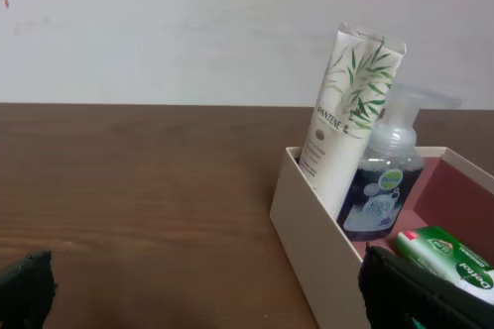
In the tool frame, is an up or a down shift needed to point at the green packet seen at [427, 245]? It's down in the gripper's frame.
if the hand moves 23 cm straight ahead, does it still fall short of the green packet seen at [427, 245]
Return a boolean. false
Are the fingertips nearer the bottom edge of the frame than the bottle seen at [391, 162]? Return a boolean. True.
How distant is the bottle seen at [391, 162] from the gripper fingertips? 26.7 cm.
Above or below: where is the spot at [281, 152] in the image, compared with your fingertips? In the image, the spot at [281, 152] is above the fingertips.
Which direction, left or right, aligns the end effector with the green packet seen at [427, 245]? Going by the photo, right.
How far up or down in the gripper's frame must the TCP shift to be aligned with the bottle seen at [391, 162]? It's 6.6 cm down in the gripper's frame.
